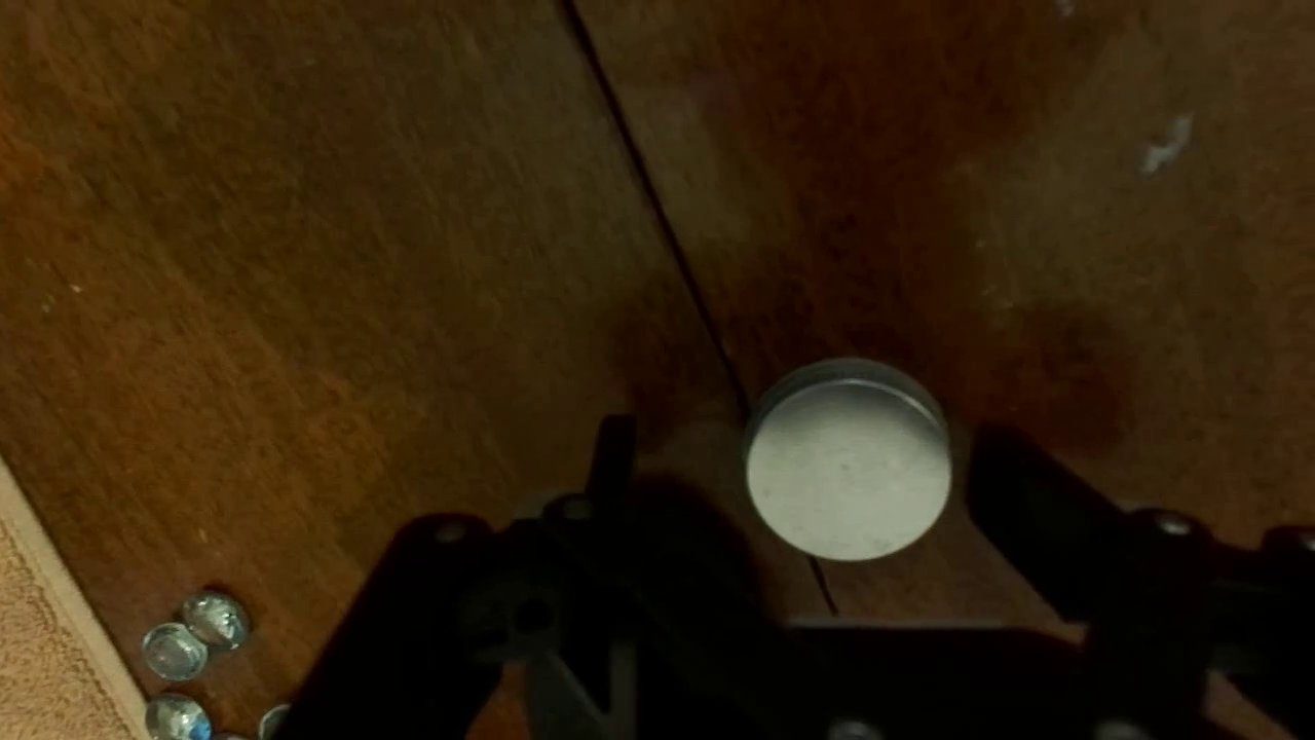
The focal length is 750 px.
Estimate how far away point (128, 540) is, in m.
0.211
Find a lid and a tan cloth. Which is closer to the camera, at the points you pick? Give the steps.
Lid: pixel (849, 469), depth ≈ 15.5 cm
Tan cloth: pixel (52, 617), depth ≈ 22.2 cm
Comparison: 15.5 < 22.2
Closer to the camera: lid
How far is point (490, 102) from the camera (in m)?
0.153
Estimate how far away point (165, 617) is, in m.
0.220
